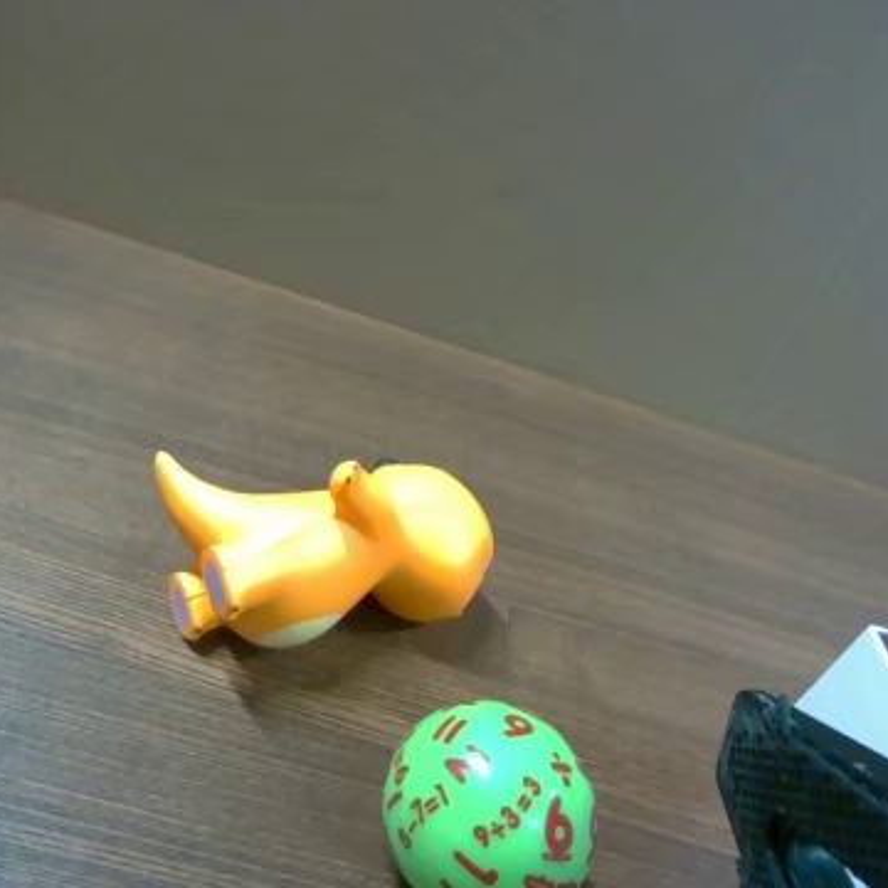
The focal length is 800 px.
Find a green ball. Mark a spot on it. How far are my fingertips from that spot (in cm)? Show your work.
Where the fingertips would meet: at (336, 729), depth ≈ 9.5 cm
Green ball: at (492, 825), depth ≈ 22.3 cm
Forward = object depth - fingertip depth = 22.3 - 9.5 = 12.8 cm
Right of the fingertips ≈ 4.2 cm
Down from the fingertips ≈ 7.2 cm
Distance = √(forward² + right² + down²) = √(12.8² + 4.2² + 7.2²) = 15.3 cm
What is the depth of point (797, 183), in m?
0.535
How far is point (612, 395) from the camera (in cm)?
63.8
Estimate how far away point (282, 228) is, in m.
0.609
